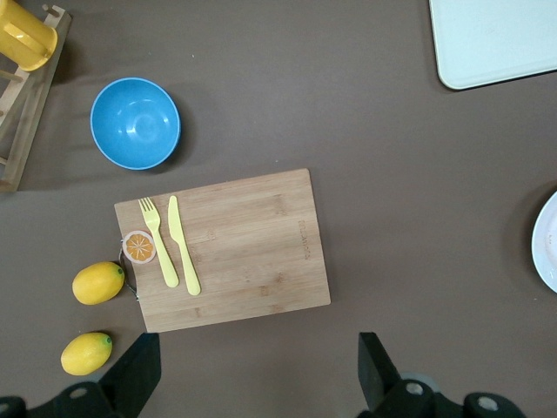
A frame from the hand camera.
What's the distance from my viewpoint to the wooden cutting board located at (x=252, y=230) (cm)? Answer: 57 centimetres.
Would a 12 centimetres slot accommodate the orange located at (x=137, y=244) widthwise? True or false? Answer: True.
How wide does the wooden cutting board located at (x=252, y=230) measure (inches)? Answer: 13 inches.
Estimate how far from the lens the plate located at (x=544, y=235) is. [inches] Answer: 22 inches.
